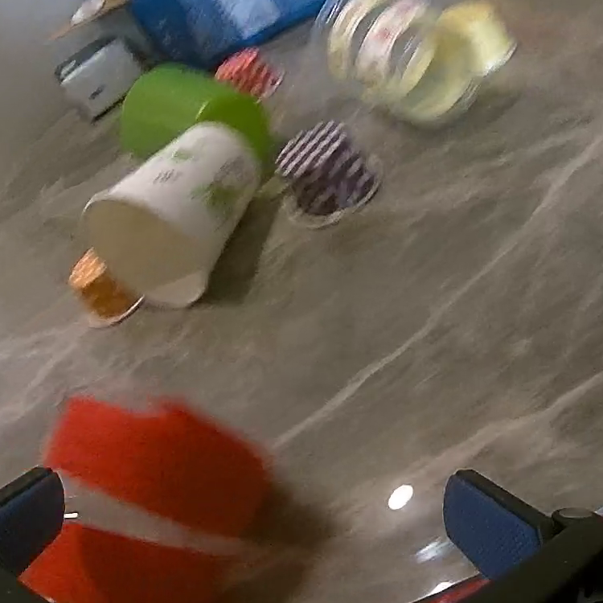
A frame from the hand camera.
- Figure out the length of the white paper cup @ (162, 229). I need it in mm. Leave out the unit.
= 95
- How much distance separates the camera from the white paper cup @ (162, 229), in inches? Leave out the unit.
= 10.5
